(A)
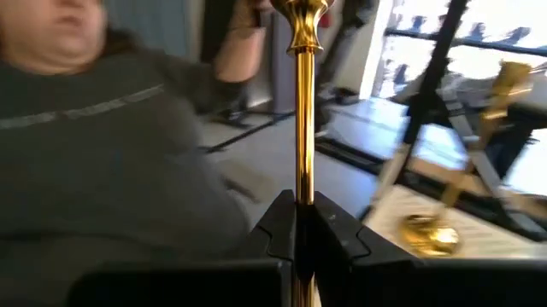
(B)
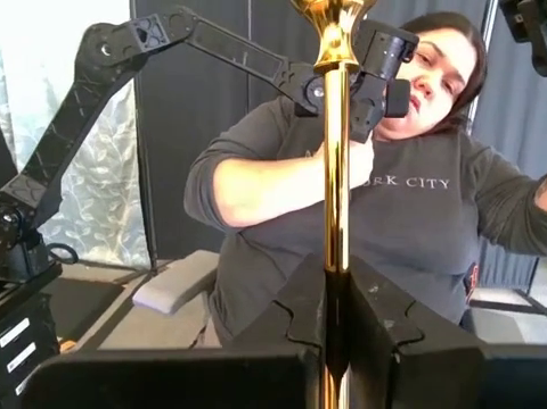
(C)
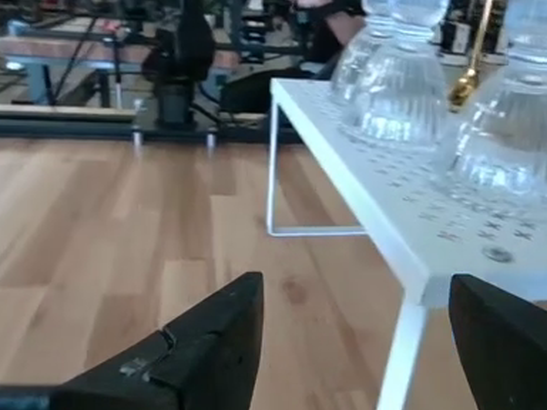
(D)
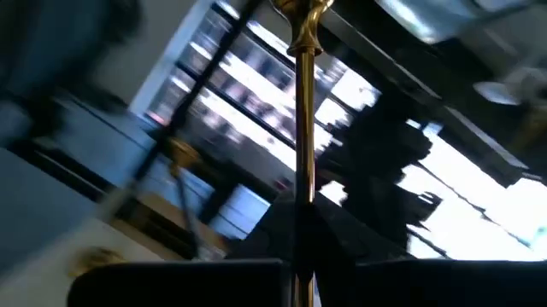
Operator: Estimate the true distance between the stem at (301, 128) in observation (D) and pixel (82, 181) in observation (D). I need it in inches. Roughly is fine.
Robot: 30
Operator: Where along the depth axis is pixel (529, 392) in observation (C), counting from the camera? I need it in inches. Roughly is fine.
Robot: 3
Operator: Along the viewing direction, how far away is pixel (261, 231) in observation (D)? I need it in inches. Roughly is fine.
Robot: 3
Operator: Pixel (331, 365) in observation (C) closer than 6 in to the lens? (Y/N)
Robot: N
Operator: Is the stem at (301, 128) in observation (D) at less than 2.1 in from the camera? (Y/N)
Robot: N
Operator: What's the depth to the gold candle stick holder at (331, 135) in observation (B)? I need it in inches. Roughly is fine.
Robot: 4
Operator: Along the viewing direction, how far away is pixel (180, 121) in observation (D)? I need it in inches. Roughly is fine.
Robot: 26
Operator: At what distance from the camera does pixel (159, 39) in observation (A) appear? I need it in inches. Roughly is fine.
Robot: 72
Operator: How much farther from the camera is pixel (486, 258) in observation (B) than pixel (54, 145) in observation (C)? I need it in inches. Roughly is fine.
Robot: 46
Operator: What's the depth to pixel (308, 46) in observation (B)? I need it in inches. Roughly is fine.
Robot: 68
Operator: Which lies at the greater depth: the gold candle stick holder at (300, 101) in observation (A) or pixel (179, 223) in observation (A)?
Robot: pixel (179, 223) in observation (A)
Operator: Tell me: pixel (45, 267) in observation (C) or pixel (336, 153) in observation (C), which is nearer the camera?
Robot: pixel (336, 153) in observation (C)
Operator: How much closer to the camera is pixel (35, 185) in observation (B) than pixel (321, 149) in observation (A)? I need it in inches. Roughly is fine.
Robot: 9
